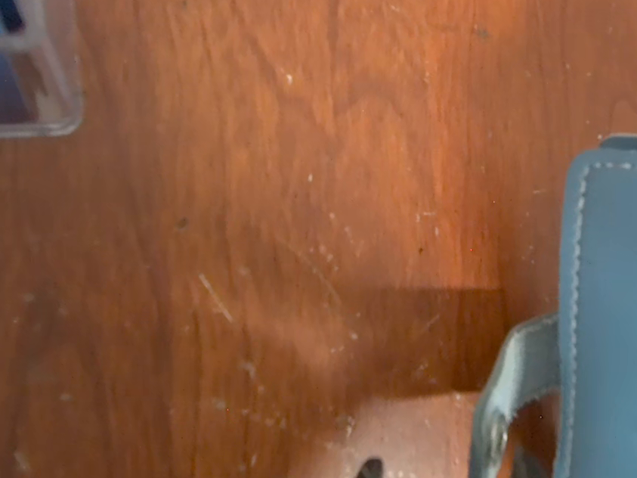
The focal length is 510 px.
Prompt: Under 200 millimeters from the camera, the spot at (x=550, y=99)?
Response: yes

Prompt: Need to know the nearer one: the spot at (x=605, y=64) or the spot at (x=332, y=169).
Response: the spot at (x=332, y=169)

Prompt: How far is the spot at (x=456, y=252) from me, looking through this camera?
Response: 125 millimeters

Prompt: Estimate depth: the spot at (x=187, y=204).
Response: 109 millimeters

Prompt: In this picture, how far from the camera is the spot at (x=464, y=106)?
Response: 124 millimeters

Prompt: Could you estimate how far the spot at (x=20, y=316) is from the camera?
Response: 103 millimeters

